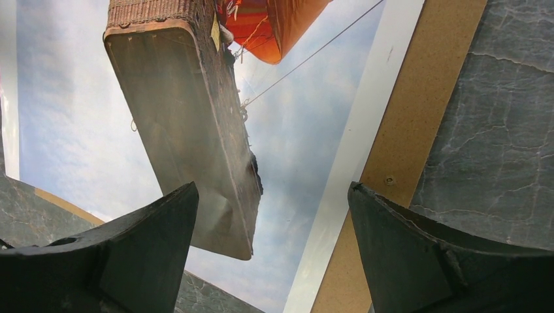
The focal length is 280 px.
To center on the plain brown backing board at (449,17), the arm must translate right.
Only counting the approach direction, the plain brown backing board at (449,17) is forward of the fingertip plane by 4.5 centimetres.
